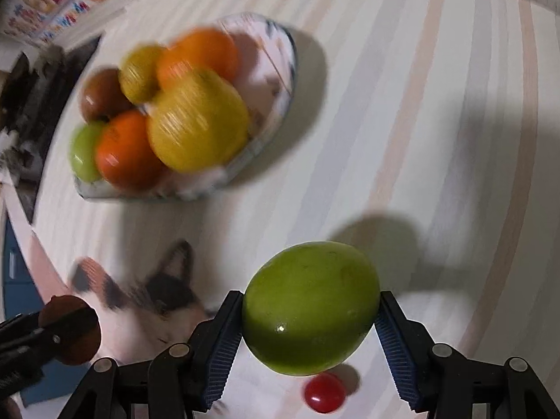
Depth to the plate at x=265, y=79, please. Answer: 17.6 cm
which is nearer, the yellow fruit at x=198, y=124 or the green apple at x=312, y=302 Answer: the green apple
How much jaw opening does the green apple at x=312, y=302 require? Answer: 5.1 cm
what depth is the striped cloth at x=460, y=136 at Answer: 14.5 cm
